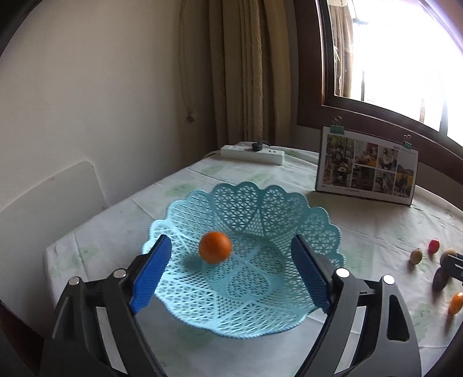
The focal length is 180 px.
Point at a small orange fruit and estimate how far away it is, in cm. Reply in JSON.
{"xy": [214, 246], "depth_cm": 19.5}
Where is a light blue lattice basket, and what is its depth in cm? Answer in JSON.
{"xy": [254, 293], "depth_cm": 17.0}
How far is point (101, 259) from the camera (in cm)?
19.9
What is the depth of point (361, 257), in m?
0.19
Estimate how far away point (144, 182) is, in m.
0.68
